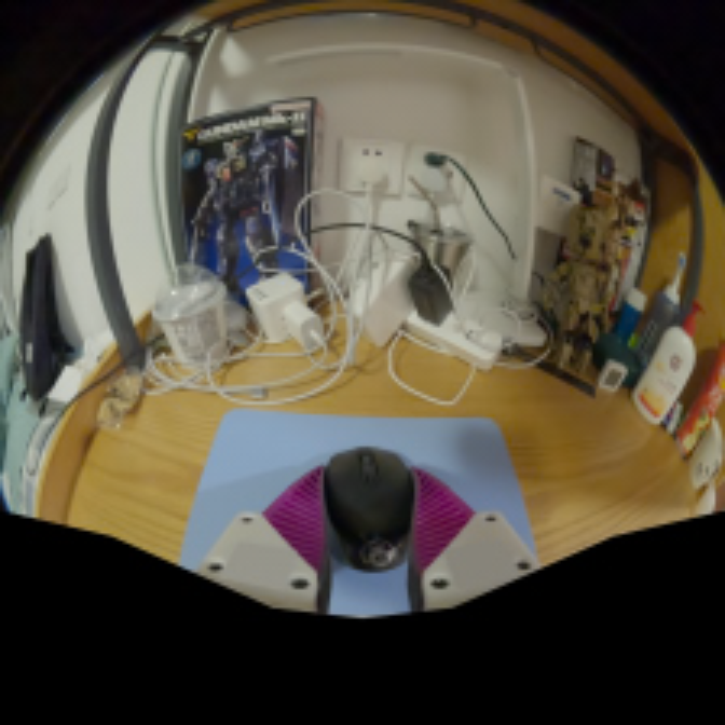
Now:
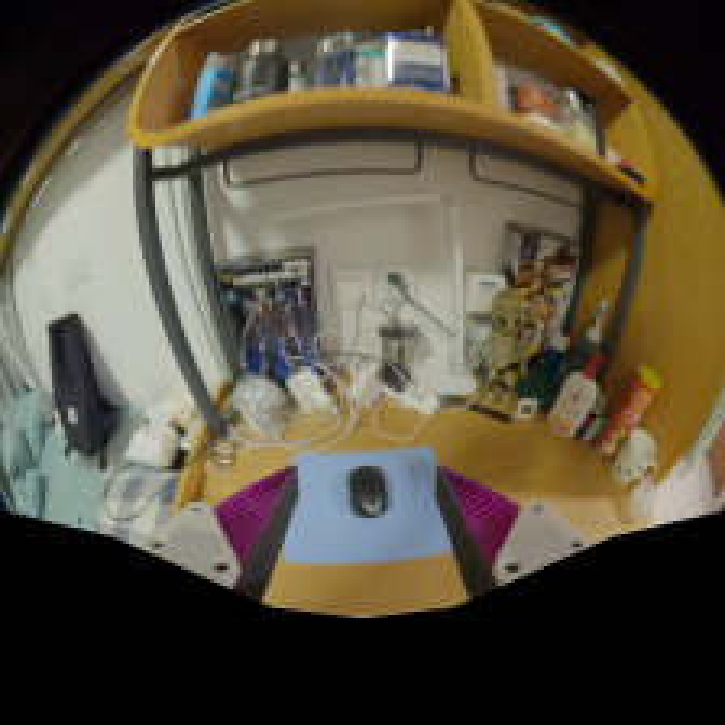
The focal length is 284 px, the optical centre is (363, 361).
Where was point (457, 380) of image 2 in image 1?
[520, 324]
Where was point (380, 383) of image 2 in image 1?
[403, 303]
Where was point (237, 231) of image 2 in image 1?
[225, 99]
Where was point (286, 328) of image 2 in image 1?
[260, 202]
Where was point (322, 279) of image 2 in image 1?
[327, 150]
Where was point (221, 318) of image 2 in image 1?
[176, 199]
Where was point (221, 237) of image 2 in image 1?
[203, 107]
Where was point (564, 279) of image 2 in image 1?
[638, 222]
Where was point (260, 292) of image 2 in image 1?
[231, 147]
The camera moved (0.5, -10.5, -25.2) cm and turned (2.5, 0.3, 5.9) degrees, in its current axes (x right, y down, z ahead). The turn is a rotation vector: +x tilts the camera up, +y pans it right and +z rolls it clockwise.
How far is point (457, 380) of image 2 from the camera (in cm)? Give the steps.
Match in image 1: (520, 324)
Lens distortion: too large to triangulate
Estimated depth ≈ 63.1 cm
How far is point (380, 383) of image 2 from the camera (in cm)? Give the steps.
Match in image 1: (403, 303)
Lens distortion: small
With the camera's turn undone = (403, 303) rotated by (-2.5, -0.3, -5.9) degrees = (396, 312)
Parallax in y = 312 − 383 = -71 px
Pixels from centre = 312 − 361 = -49 px
Depth = (focal length × move down − pixels from centre × move ahead) / parallax = (284 × (-10.5) − (-49) × (-25.2)) / (-71) = (-2982 − 1234.8) / (-71) = -4216.8 / (-71) = 59.4 cm
